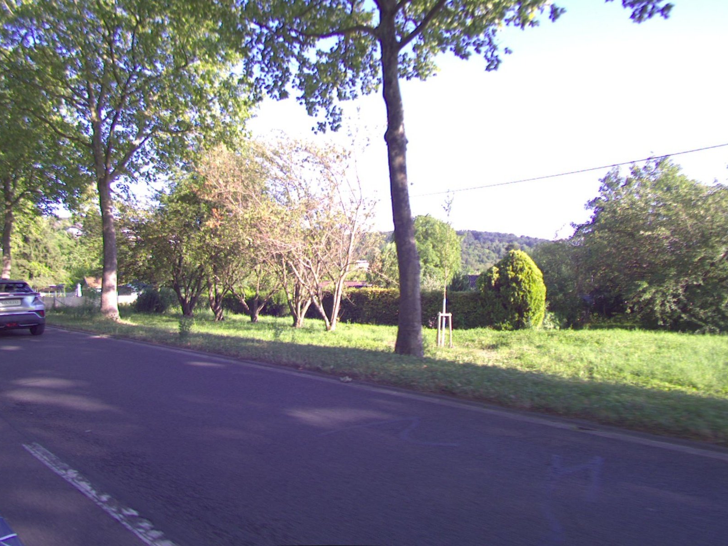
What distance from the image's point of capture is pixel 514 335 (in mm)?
19170

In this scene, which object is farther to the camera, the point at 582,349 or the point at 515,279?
the point at 515,279

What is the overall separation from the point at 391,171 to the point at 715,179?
89.7 ft

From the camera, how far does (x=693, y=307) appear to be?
25.6m

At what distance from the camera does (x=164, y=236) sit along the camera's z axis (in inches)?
963

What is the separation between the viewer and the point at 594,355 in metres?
15.2

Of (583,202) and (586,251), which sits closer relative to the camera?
(586,251)

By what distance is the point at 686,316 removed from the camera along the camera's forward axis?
27.4 meters

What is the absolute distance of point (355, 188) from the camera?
22862 millimetres

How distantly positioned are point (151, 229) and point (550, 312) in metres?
22.2

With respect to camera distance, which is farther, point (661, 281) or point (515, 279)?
point (661, 281)

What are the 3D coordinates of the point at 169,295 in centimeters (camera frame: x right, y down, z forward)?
(-1616, 181, 3648)

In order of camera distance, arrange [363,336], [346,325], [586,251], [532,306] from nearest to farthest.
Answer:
[363,336]
[532,306]
[346,325]
[586,251]

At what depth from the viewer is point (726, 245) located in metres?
22.1

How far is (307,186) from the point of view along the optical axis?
83.6 ft

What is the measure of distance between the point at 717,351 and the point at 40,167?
32.4m

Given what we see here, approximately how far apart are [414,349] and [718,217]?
16940 mm

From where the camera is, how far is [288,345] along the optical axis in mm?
18754

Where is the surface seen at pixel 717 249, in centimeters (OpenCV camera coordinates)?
(1678, -109, 2298)

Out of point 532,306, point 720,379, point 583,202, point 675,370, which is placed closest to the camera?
point 720,379

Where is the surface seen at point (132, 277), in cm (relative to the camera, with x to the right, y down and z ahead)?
(-1634, 34, 3092)

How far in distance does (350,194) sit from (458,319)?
8831mm

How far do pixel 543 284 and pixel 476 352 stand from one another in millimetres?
9504
